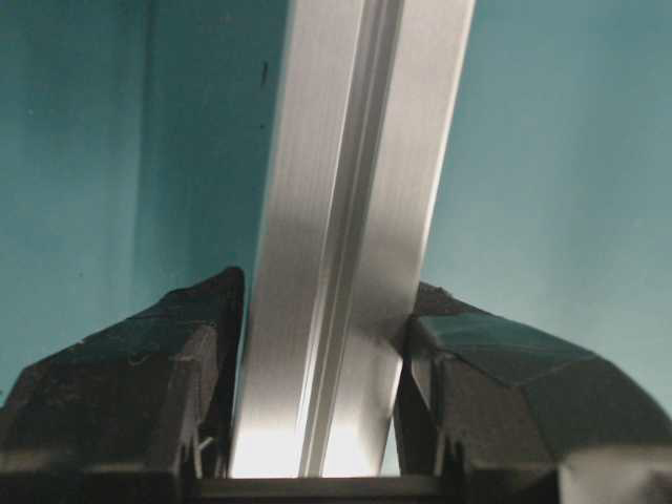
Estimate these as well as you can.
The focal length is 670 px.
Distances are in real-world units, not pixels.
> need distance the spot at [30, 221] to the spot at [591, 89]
Straight line: 19.4 centimetres.
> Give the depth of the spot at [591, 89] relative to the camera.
Close to 22.3 centimetres.
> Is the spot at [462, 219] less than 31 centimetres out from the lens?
yep
